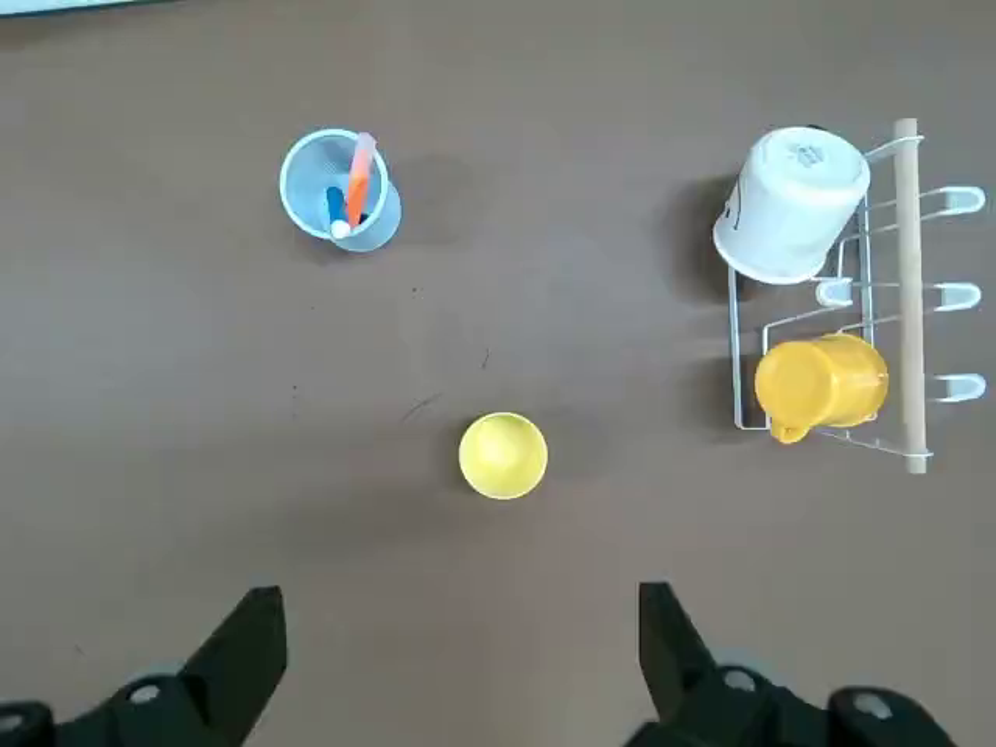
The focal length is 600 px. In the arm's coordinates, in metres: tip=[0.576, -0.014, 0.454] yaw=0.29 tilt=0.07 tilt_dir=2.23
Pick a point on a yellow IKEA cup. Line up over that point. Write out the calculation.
Yellow IKEA cup: pixel (828, 380)
Where the gripper would land: (503, 415)
Offset right in the picture ≈ 0.238 m
Offset up in the picture ≈ 0.035 m
Picture right, in the arm's axes = (cos(yaw), sin(yaw)) = (cos(0.29), sin(0.29)) = (0.958, 0.286)
Picture up, in the arm's axes = (-sin(yaw), cos(yaw)) = (-0.286, 0.958)
Move = offset right · picture right + offset up · picture up = 0.238 · (0.958, 0.286) + 0.035 · (-0.286, 0.958) = (0.218, 0.102) m
Target = tip + move = (0.576, -0.014) + (0.218, 0.102) = (0.794, 0.088) m
Distance to move = √(0.218² + 0.102²) = 0.241 m
Lined up before moving (within 0.02 m)? 0.241 ≥ 0.02, so no
